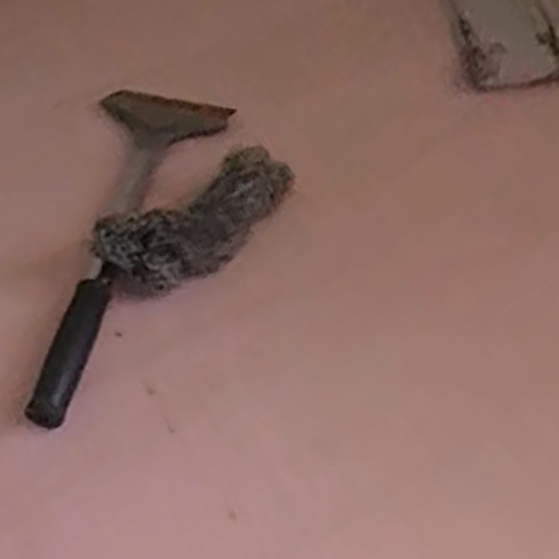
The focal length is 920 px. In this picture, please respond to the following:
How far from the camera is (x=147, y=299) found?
602mm

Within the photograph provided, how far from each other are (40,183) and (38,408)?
33.1cm

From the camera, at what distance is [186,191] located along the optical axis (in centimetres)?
66.6

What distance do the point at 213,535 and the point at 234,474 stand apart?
0.04m

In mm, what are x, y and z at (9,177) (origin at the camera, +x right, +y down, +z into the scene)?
(-243, -91, 816)

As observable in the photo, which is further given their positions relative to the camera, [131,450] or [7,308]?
[7,308]

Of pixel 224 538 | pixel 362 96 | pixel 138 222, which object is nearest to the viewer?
pixel 224 538

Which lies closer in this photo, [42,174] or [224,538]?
[224,538]

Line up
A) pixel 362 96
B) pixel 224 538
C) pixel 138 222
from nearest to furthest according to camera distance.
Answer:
pixel 224 538 < pixel 138 222 < pixel 362 96

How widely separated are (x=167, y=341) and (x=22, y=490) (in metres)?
0.13

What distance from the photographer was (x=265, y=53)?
0.84 meters

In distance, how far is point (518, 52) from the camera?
740 millimetres

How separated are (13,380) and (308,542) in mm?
215

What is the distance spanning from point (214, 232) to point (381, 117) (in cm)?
21.7

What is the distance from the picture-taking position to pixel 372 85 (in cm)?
78.1

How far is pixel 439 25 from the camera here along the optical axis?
0.78 meters

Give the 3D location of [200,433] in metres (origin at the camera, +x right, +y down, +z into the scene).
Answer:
(-0.048, 0.092, 0.544)

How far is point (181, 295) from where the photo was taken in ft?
1.99

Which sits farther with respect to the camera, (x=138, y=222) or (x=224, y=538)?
(x=138, y=222)

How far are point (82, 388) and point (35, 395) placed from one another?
0.03m

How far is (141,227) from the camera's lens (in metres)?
0.60

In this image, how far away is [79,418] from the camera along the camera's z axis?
0.55 m

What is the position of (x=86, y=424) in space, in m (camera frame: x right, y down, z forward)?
(-0.117, 0.088, 0.550)
